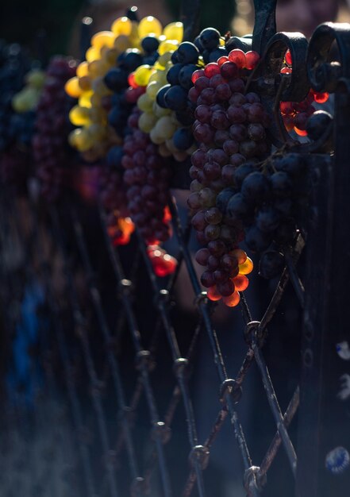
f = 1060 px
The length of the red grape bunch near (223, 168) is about 22.3 cm.
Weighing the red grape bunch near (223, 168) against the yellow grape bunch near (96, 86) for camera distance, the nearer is the red grape bunch.
